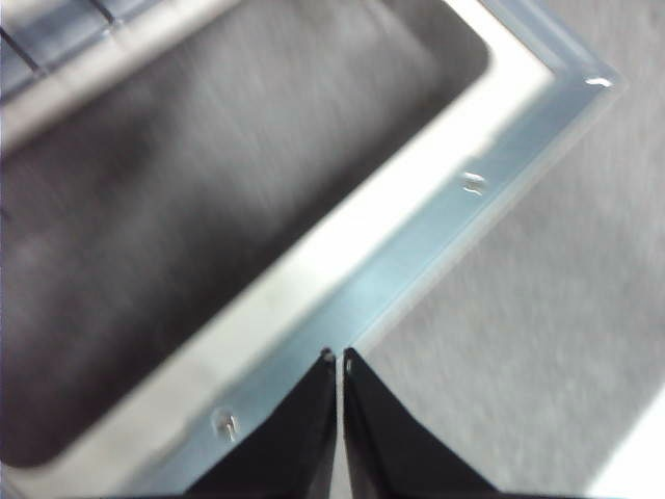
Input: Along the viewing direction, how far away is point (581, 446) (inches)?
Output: approx. 8.5 in
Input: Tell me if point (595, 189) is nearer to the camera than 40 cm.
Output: yes
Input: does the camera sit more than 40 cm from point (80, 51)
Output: no
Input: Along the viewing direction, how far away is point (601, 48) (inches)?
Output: approx. 10.3 in
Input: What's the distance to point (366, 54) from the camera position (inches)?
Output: approx. 9.0 in
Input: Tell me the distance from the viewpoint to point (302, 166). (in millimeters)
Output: approx. 211 mm
